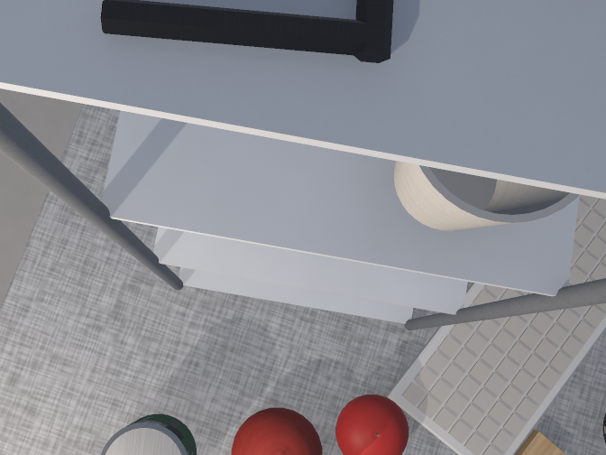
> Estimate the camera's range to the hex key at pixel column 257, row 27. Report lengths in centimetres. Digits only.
20.1
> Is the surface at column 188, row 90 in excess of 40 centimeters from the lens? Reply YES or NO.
NO
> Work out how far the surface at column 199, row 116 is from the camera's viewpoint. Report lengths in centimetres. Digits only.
20.5
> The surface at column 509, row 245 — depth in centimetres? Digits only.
42.5
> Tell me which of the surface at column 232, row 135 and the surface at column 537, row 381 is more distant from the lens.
surface at column 537, row 381
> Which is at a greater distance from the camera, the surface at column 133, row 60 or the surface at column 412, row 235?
surface at column 412, row 235
